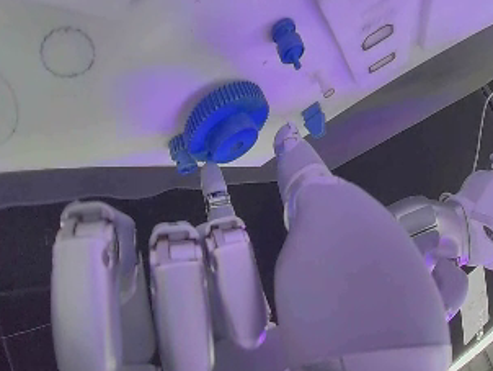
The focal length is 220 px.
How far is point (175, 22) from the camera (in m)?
0.075
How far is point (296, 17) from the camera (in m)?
0.099
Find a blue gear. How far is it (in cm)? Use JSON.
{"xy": [227, 120], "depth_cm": 13.2}
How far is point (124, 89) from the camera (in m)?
0.090
